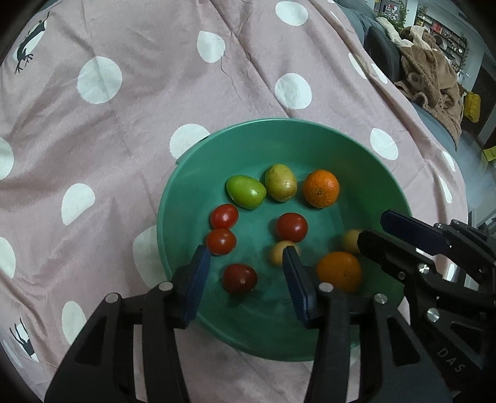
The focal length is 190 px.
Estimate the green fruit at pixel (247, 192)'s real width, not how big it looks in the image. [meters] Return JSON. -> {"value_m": 0.043}
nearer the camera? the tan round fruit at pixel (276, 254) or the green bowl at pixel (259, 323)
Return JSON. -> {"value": "green bowl"}
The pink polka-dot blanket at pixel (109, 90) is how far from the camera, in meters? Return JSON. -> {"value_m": 0.173}
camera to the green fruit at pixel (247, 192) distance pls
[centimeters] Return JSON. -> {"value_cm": 19.5}
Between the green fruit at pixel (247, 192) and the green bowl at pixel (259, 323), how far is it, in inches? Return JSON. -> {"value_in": 5.0}
